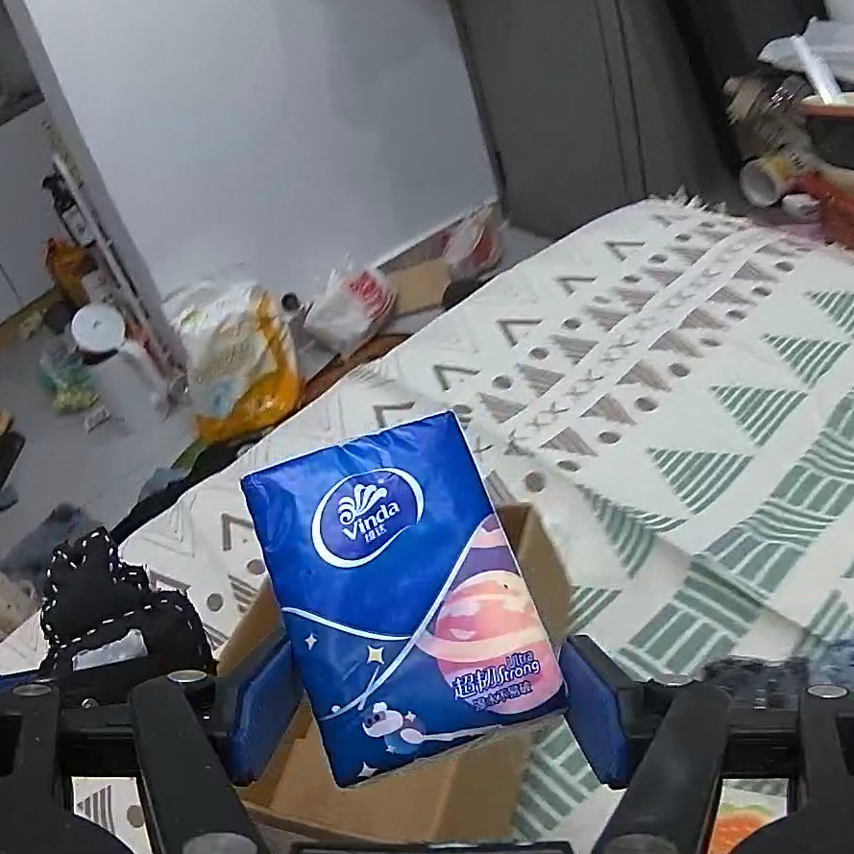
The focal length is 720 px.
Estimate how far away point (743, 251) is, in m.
0.657
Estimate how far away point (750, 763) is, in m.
0.081
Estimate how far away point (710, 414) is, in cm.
52.4
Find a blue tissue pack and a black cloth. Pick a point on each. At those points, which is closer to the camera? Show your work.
Blue tissue pack: pixel (402, 608), depth ~ 12.9 cm
Black cloth: pixel (105, 598), depth ~ 19.4 cm
Compare the depths: 12.9 < 19.4
Answer: blue tissue pack
